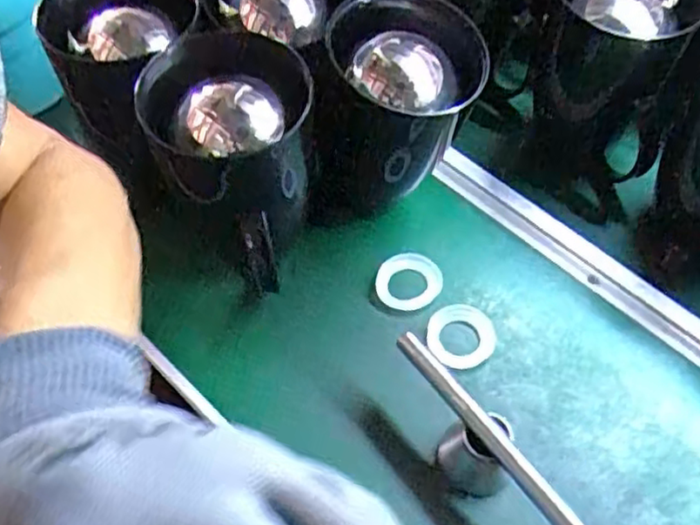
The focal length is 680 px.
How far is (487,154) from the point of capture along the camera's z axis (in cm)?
82.6

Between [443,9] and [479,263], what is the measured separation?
228 millimetres

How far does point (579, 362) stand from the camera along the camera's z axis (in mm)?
584

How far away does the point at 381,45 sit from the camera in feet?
1.847

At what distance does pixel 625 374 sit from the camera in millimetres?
583

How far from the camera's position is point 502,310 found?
0.611 m

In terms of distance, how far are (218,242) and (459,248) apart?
0.769ft

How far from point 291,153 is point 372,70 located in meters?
0.106

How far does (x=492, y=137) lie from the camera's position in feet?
2.596

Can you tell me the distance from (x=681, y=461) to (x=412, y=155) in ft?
1.123

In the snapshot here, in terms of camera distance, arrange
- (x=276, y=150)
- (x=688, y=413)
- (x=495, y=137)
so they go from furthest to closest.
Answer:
(x=495, y=137) → (x=688, y=413) → (x=276, y=150)

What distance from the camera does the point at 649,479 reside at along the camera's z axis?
52.9 centimetres

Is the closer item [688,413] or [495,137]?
[688,413]

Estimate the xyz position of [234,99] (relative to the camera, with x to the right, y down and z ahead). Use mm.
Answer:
(-89, -126, 534)

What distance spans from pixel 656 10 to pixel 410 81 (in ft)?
0.826

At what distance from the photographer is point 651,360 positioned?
59.3 centimetres

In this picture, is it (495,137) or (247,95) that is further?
(495,137)

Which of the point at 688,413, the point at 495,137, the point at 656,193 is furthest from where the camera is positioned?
the point at 495,137

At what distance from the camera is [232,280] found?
23.76 inches

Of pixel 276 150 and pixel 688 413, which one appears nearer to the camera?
pixel 276 150

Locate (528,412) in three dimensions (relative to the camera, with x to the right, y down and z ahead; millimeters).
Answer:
(152, 127, 564)

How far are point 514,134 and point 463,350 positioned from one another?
1.005 feet

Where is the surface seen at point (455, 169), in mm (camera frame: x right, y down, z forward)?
(111, -97, 708)
